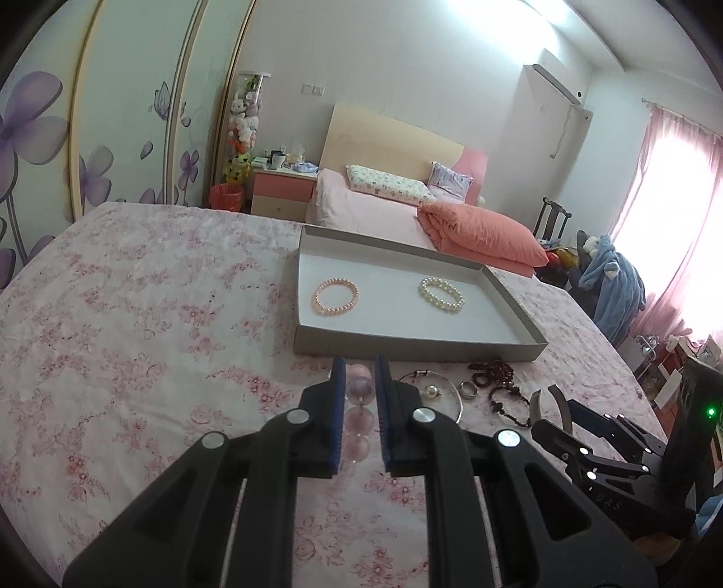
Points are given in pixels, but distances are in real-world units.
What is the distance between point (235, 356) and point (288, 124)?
2189 mm

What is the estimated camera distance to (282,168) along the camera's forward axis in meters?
1.803

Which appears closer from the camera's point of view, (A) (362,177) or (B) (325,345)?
(B) (325,345)

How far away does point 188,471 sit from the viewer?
47 mm

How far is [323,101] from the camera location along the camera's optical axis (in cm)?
177.0

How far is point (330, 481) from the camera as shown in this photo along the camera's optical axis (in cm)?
15.5

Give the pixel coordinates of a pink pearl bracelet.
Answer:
[337,296]

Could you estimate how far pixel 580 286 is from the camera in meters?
1.607

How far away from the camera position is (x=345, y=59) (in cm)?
157.3

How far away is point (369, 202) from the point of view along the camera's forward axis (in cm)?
167.7

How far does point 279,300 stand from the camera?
0.290 m

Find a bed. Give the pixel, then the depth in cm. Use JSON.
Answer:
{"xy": [384, 204], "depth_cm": 172.7}

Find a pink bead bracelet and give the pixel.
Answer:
[359,421]

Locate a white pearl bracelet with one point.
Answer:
(442,294)

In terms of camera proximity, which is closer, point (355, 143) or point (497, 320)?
point (497, 320)

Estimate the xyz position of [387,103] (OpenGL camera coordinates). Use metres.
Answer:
(0.217, 1.546, -1.849)

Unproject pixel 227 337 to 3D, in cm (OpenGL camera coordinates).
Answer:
(-11.9, -3.8, -22.8)

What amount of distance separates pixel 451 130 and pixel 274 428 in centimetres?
260.7

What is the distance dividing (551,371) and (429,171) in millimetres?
2223

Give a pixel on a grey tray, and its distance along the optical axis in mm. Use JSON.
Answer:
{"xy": [407, 348], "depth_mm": 254}

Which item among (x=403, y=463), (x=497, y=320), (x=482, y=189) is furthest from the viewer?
(x=482, y=189)

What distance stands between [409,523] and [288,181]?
199.5 cm
